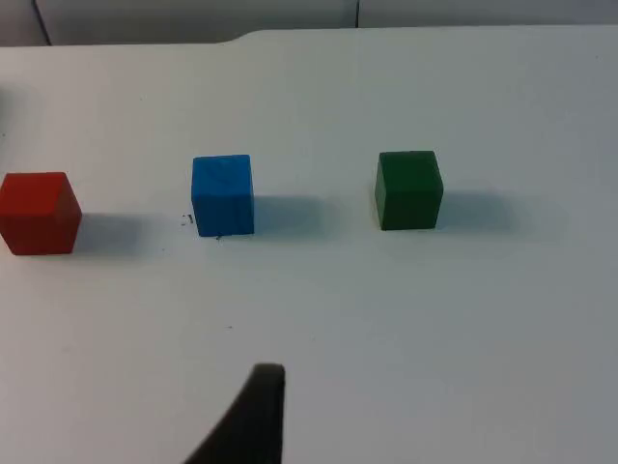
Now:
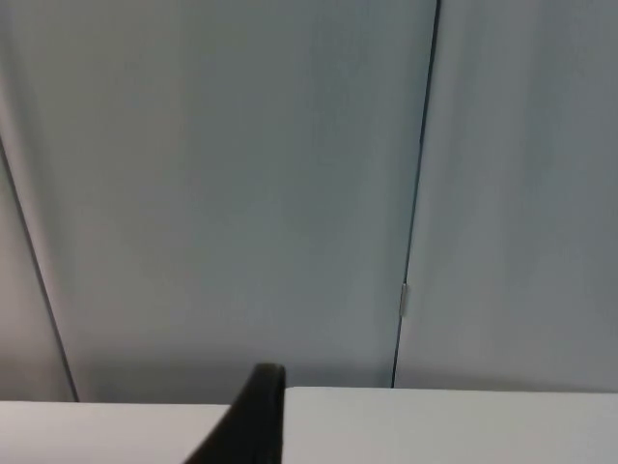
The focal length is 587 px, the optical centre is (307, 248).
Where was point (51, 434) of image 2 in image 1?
[33, 65]
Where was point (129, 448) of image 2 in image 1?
[109, 72]
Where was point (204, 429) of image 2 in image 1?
[178, 59]
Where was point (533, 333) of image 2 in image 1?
out of view
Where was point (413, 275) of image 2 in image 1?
out of view
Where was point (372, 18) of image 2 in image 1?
out of view
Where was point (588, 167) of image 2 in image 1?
out of view
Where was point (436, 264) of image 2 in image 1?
out of view
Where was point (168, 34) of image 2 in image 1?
out of view
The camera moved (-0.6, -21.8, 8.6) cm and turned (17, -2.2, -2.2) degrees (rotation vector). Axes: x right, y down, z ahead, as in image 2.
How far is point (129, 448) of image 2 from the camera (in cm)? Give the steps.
Same point in image 1: (109, 72)
Lens distortion: small
Without the rotation = (109, 72) rotated by (-17, 2.2, 2.2) degrees = (145, 246)
Shift in y = 246 − 448 = -202 px
Pixels from centre = 246 − 248 = -2 px
Depth = (focal length × move down − pixels from centre × move ahead) / shift = (587 × (-21.8) − (-2) × 8.6) / (-202) = (-12796.6 − (-17.2)) / (-202) = -12779.4 / (-202) = 63.3 cm
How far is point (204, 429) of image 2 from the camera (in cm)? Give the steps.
Same point in image 1: (178, 59)
Lens distortion: small
Without the rotation = (178, 59) rotated by (-17, 2.2, 2.2) degrees = (211, 236)
Shift in y = 236 − 429 = -193 px
Pixels from centre = 236 − 248 = -12 px
Depth = (focal length × move down − pixels from centre × move ahead) / shift = (587 × (-21.8) − (-12) × 8.6) / (-193) = (-12796.6 − (-103.2)) / (-193) = -12693.4 / (-193) = 65.8 cm
